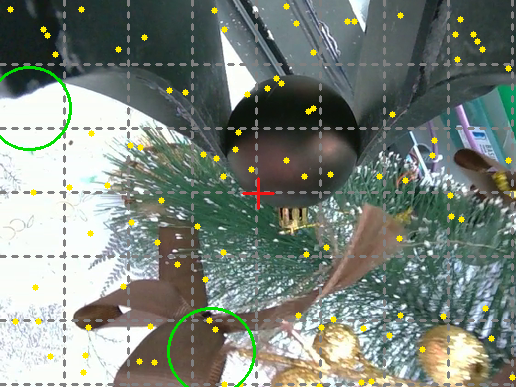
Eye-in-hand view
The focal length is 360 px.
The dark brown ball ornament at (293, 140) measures 4.6 centimeters across.
